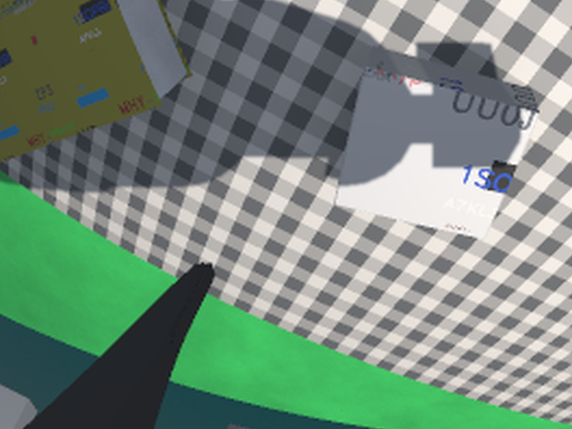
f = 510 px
Between the box at <434, 144> and the spot at pixel <85, 339>, what's closest to the camera? the box at <434, 144>
Determine whether the spot at pixel <486, 113> is positioned at a distance of less than 300 mm from the camera. Yes or no? yes
Say which is nearer to the lens: the spot at pixel <375, 200> or the spot at pixel <284, 230>. the spot at pixel <375, 200>
Tell me whether the spot at pixel <102, 89> is closer to the camera than the spot at pixel <89, 170>. Yes or no? yes
If I'm looking through this camera, how far away is the spot at pixel <137, 200>? 284 mm
Tell me the distance between the spot at pixel <486, 113> and the box at <434, 144>. 24 mm
